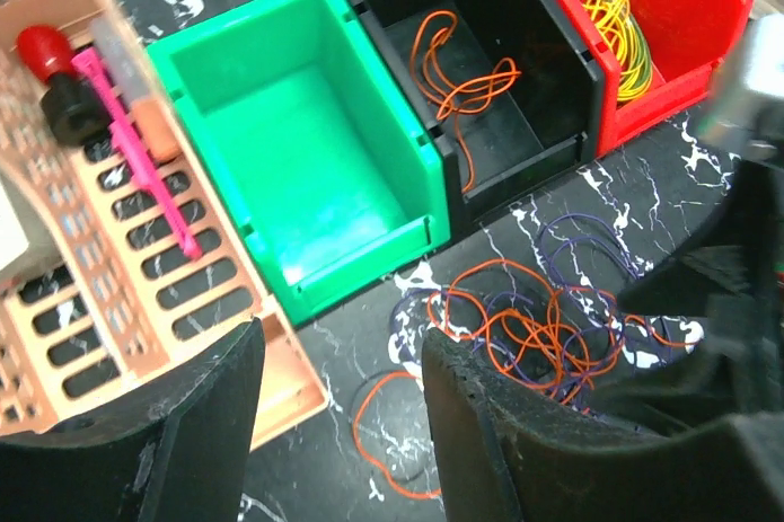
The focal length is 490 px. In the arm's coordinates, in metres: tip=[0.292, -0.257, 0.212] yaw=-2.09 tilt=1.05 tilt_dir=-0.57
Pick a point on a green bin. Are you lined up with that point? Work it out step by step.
Green bin: pixel (317, 149)
Spot straight below the gripper: (317, 348)
Error right in the picture ≈ -0.003 m
Error up in the picture ≈ 0.145 m
Picture right, in the arm's axes = (cos(yaw), sin(yaw)) = (cos(-2.09), sin(-2.09)) = (-0.496, -0.868)
Picture up, in the arm's axes = (-sin(yaw), cos(yaw)) = (0.868, -0.496)
Move = error right * picture right + error up * picture up = -0.003 * (-0.496, -0.868) + 0.145 * (0.868, -0.496) = (0.127, -0.069) m
Goal = tip + move = (0.292, -0.257) + (0.127, -0.069) = (0.419, -0.326) m
Length of the move = sqrt(0.127^2 + (-0.069)^2) = 0.145 m
Lined up (within 0.02 m)? 0.145 >= 0.02, so no
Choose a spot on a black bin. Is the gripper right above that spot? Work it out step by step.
Black bin: pixel (533, 135)
Spot straight below the gripper: (317, 348)
Error right in the picture ≈ 0.161 m
Error up in the picture ≈ 0.161 m
Picture right, in the arm's axes = (cos(yaw), sin(yaw)) = (cos(-2.09), sin(-2.09)) = (-0.496, -0.868)
Picture up, in the arm's axes = (-sin(yaw), cos(yaw)) = (0.868, -0.496)
Move = error right * picture right + error up * picture up = 0.161 * (-0.496, -0.868) + 0.161 * (0.868, -0.496) = (0.060, -0.220) m
Goal = tip + move = (0.292, -0.257) + (0.060, -0.220) = (0.352, -0.477) m
Length of the move = sqrt(0.060^2 + (-0.220)^2) = 0.228 m
Lined up (within 0.02 m)? 0.228 >= 0.02, so no
